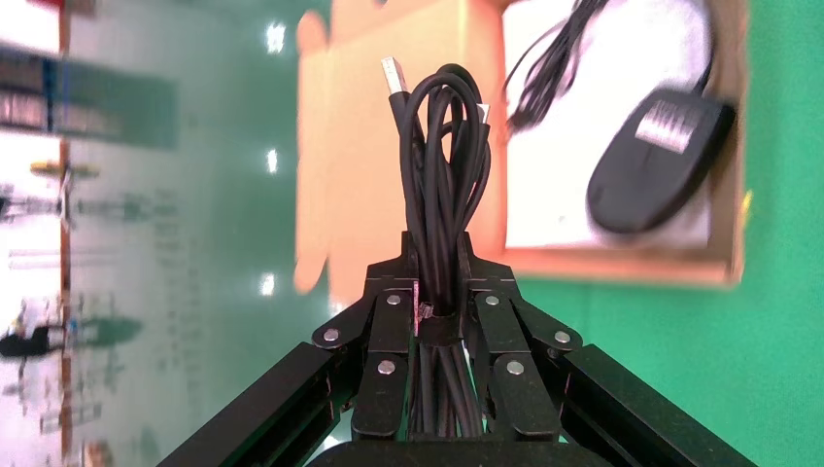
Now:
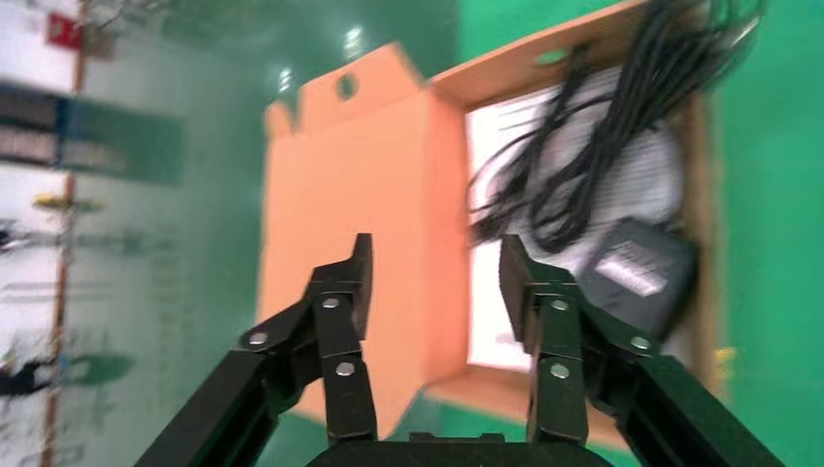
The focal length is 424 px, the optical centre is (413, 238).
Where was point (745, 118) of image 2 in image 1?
out of view
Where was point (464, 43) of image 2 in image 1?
out of view
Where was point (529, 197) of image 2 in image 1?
[565, 82]
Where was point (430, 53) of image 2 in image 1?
out of view
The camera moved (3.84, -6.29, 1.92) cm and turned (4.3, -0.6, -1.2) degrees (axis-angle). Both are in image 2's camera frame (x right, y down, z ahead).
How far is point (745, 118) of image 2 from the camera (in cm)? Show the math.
Match in image 1: out of view, so can't triangulate
Depth ≈ 22.2 cm
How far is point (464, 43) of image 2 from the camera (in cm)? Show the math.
Match in image 1: out of view, so can't triangulate
Depth ≈ 36.0 cm
